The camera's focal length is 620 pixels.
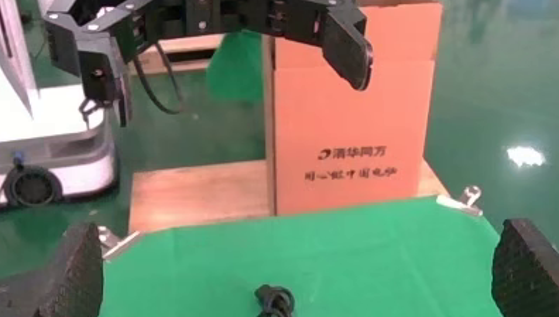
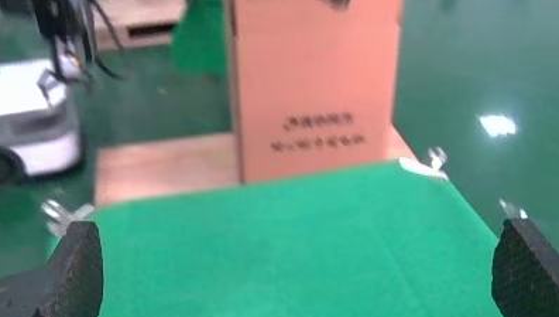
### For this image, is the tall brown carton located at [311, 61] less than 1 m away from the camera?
nope

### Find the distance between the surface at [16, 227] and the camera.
about 1.90 m

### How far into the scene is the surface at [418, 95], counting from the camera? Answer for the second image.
about 2.36 m

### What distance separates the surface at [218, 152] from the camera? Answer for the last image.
about 2.11 m

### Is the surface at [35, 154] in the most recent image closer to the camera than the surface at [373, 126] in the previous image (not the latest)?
nope

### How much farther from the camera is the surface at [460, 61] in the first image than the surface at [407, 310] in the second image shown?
2.16 m

